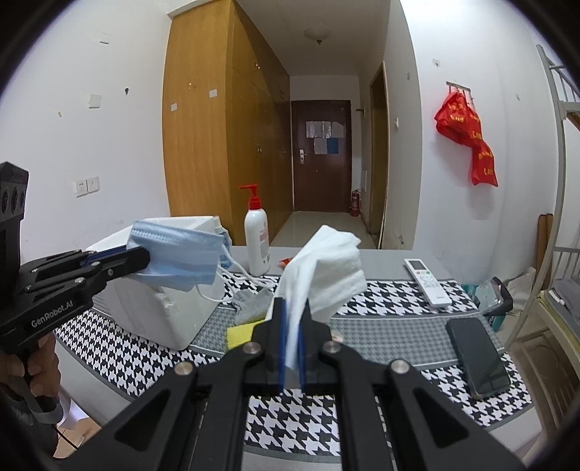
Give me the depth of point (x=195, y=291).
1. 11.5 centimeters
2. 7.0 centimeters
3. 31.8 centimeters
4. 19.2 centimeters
3. 31.8 centimeters

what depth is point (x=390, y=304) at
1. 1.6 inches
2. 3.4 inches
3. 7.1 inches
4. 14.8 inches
4. 14.8 inches

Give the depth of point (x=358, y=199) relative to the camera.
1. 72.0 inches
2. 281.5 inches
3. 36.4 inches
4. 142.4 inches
4. 142.4 inches

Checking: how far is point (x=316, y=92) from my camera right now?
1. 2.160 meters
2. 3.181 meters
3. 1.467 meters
2. 3.181 meters

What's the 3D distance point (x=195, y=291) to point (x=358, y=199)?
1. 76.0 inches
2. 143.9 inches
2. 143.9 inches

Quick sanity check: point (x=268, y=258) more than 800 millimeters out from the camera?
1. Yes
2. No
2. No

